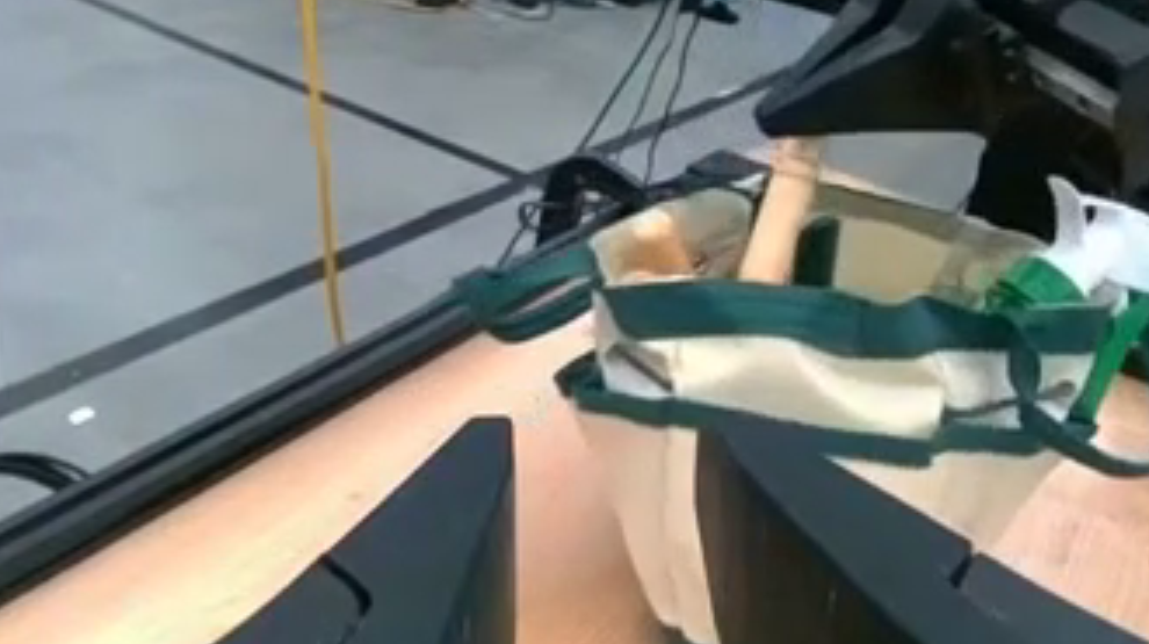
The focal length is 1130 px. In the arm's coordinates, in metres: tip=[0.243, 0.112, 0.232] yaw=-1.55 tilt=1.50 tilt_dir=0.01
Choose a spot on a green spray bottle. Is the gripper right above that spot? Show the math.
Green spray bottle: at (1098, 290)
Spot straight below the gripper: below the image
Error right in the image ≈ 0.213 m
Error up in the image ≈ 0.257 m
Image right, in the arm's axes = (cos(yaw), sin(yaw)) = (cos(-1.55), sin(-1.55)) = (0.021, -1.000)
Image up, in the arm's axes = (-sin(yaw), cos(yaw)) = (1.000, 0.021)
Move = error right × image right + error up × image up = 0.213 × (0.021, -1.000) + 0.257 × (1.000, 0.021) = (0.261, -0.208) m
Target = tip + move = (0.243, 0.112) + (0.261, -0.208) = (0.504, -0.096) m
Distance to move = √(0.261² + (-0.208)²) = 0.334 m
Lined up (within 0.02 m)? 0.334 ≥ 0.02, so no
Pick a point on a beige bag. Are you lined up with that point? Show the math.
Beige bag: at (854, 426)
Spot straight below the gripper: below the image
Error right in the image ≈ 0.125 m
Error up in the image ≈ 0.214 m
Image right, in the arm's axes = (cos(yaw), sin(yaw)) = (cos(-1.55), sin(-1.55)) = (0.021, -1.000)
Image up, in the arm's axes = (-sin(yaw), cos(yaw)) = (1.000, 0.021)
Move = error right × image right + error up × image up = 0.125 × (0.021, -1.000) + 0.214 × (1.000, 0.021) = (0.217, -0.121) m
Target = tip + move = (0.243, 0.112) + (0.217, -0.121) = (0.460, -0.009) m
Distance to move = √(0.217² + (-0.121)²) = 0.248 m
Lined up (within 0.02 m)? 0.248 ≥ 0.02, so no
